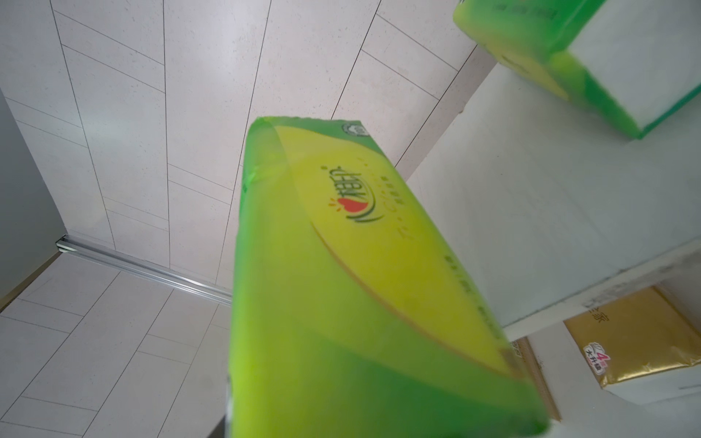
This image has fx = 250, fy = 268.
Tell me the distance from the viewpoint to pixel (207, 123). 406 millimetres
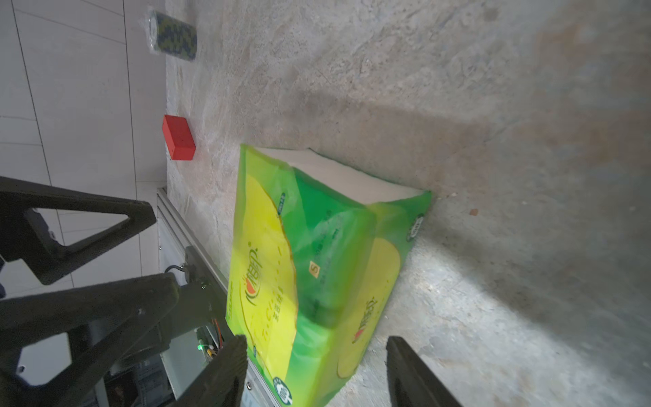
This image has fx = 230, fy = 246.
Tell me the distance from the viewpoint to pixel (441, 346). 134 millimetres
